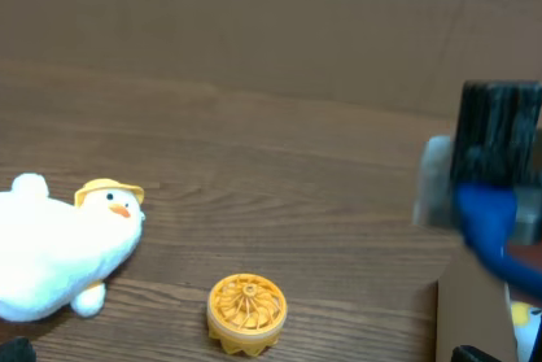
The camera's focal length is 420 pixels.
<question>Width across the round yellow lattice toy, please. (Unit: metres)</question>
<answer>0.049 meters</answer>
<question>In this picture, how far from the camera is the white plush duck in metres?</question>
<answer>0.236 meters</answer>
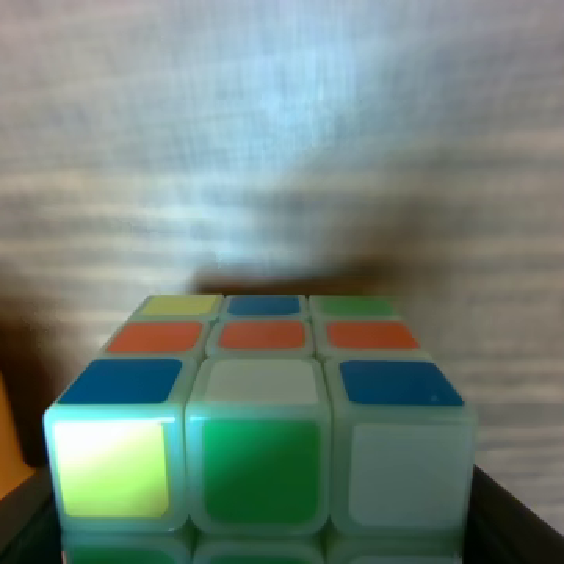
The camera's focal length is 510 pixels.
<question>Width across the coloured puzzle cube seen at (113, 422), please. (Unit: metres)</question>
<answer>0.017 meters</answer>
<question>In this picture, how far from the camera is the coloured puzzle cube seen at (113, 422) in metres?</question>
<answer>0.063 meters</answer>
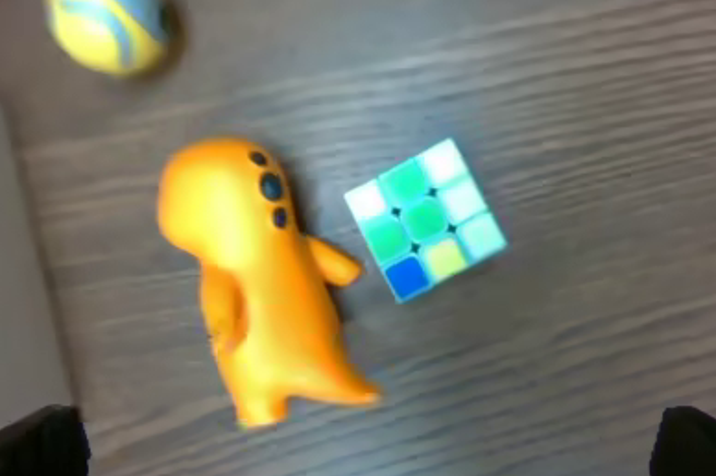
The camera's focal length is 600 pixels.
<question>In this picture, how far from the camera is the coloured puzzle cube in metres?</question>
<answer>0.267 meters</answer>
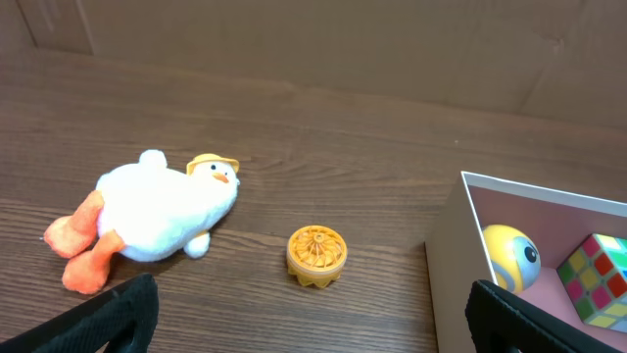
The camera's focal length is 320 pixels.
<question>In this picture, how far from the camera is the duck in metres?</question>
<answer>0.236 meters</answer>
